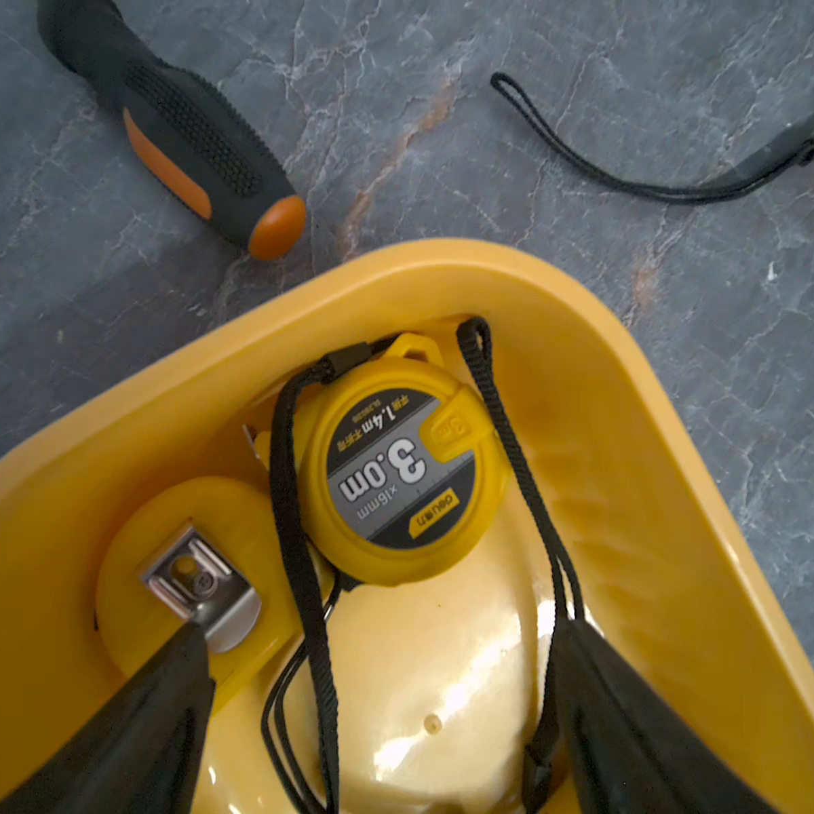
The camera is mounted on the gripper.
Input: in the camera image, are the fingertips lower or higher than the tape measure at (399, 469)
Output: lower
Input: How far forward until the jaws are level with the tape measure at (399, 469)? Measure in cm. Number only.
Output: 3.9
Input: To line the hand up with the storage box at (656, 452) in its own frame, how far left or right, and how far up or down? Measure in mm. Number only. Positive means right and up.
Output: [63, 30]
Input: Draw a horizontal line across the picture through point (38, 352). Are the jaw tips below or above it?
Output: below
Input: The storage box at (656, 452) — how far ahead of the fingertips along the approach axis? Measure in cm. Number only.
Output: 2.4
